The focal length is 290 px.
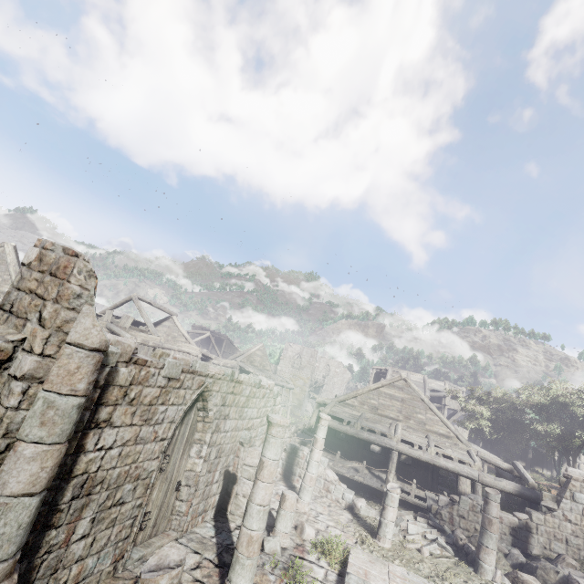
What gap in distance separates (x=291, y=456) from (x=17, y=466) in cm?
1427

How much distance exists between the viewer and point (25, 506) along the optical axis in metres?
3.91

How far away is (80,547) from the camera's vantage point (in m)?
5.57

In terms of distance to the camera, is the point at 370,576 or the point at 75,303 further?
the point at 370,576

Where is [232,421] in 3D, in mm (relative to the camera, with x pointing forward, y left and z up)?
(10438, 2136, -4615)

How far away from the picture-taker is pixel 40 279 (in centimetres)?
443

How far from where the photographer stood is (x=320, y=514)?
1295cm

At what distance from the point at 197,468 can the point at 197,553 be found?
1985mm

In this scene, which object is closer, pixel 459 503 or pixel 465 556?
pixel 465 556

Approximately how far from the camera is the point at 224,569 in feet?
24.7

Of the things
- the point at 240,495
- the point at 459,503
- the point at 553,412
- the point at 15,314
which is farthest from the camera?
the point at 553,412

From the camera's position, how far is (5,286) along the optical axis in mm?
15820

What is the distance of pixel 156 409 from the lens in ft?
22.2

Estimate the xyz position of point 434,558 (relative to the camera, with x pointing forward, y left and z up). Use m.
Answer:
(11.11, -5.43, -10.15)

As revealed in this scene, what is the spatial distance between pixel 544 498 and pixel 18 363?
63.1ft

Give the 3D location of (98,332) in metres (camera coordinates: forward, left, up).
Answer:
(4.44, 2.95, -0.62)

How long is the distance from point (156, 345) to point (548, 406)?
32.3m

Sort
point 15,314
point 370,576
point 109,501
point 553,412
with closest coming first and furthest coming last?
point 15,314
point 109,501
point 370,576
point 553,412

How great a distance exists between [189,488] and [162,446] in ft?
7.93

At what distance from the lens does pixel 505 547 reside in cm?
1220

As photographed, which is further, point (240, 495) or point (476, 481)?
point (476, 481)

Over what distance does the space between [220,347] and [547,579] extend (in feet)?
176

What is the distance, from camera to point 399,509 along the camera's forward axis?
15.6 meters
